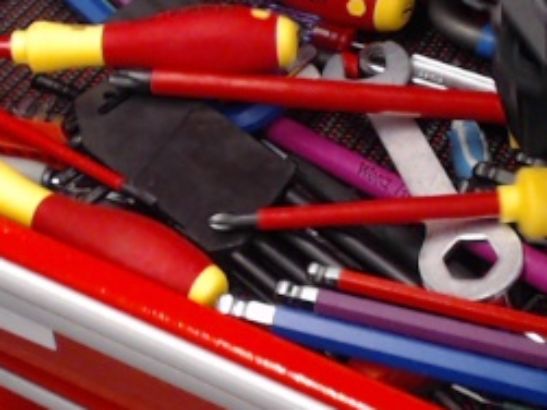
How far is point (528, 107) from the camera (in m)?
0.440
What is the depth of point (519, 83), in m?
0.425
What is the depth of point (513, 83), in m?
0.425
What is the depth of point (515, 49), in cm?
42.7
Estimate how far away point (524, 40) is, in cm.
41.1
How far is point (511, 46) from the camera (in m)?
0.428
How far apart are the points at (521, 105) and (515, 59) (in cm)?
1.8
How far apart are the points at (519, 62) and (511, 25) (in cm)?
1.4
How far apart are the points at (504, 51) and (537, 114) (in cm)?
3.1
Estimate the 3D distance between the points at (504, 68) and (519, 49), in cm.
0.8
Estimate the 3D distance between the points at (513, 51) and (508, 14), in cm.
1.5
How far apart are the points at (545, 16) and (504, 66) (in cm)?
6.7
